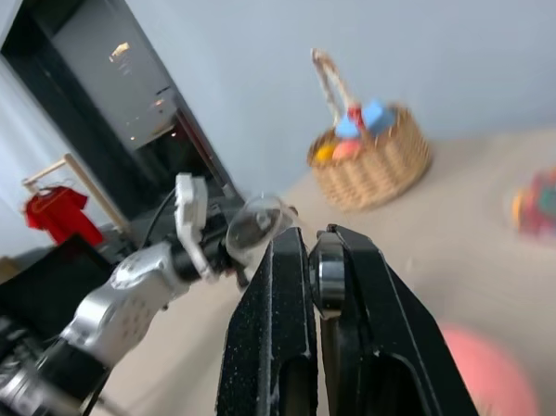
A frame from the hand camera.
[request] I want to know how far the spot at column 169, row 289 is from the camera. (Unit: cm) Use a full sentence.
[reply] In camera coordinates, the spot at column 169, row 289 has a depth of 40cm.
[request] depth of the spot at column 523, row 225
(Unit: cm) Use a full sentence.
[reply] In this image, the depth of the spot at column 523, row 225 is roughly 38cm.
[request] What depth does the camera see the spot at column 332, row 409 at? (Unit: cm) Use a full sentence.
[reply] Seen from the camera, the spot at column 332, row 409 lies at a depth of 7cm.
[request] How far does the spot at column 355, row 338 lie from the point of view of this shot? (Unit: cm) Use a full sentence.
[reply] Seen from the camera, the spot at column 355, row 338 lies at a depth of 6cm.
[request] Checking: how far is the spot at column 32, row 412 from my camera right now? (Unit: cm) Use a full sentence.
[reply] From the viewpoint of this photo, the spot at column 32, row 412 is 29cm away.
[request] Need depth of the spot at column 15, row 407 from the camera. (Unit: cm) Use a full sentence.
[reply] The camera depth at the spot at column 15, row 407 is 29cm.
